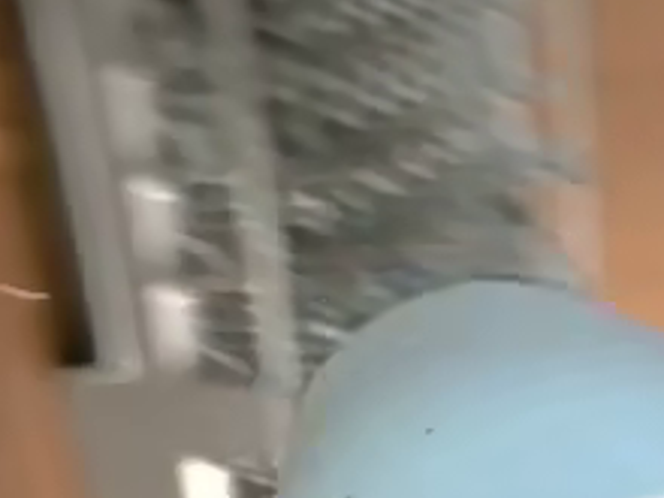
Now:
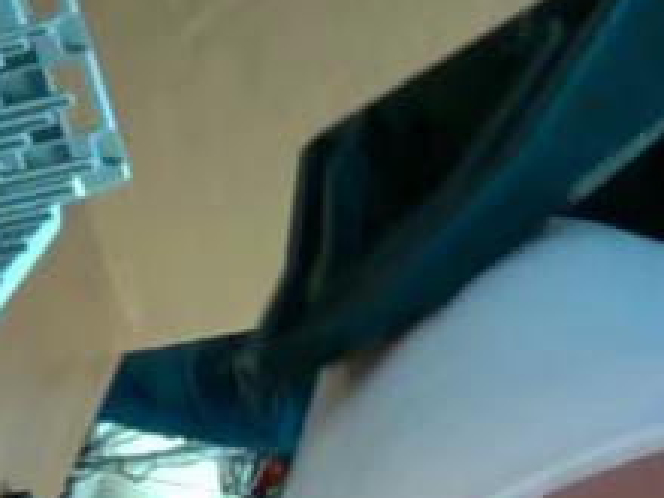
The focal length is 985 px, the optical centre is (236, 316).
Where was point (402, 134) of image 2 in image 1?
moved
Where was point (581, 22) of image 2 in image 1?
moved
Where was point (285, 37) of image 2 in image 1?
out of view
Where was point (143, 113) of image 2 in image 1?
[606, 246]
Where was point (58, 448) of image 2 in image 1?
out of view
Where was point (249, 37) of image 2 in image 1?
out of view
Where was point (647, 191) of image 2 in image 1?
out of view
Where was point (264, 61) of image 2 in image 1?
out of view
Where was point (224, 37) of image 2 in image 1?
out of view
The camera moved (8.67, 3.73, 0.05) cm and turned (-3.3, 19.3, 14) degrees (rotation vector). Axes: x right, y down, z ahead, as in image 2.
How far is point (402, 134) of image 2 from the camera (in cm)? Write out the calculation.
In image 1: it moved, so can't triangulate
Depth ≈ 16.5 cm
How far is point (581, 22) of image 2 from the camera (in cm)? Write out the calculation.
In image 1: it moved, so can't triangulate
Depth ≈ 15.7 cm
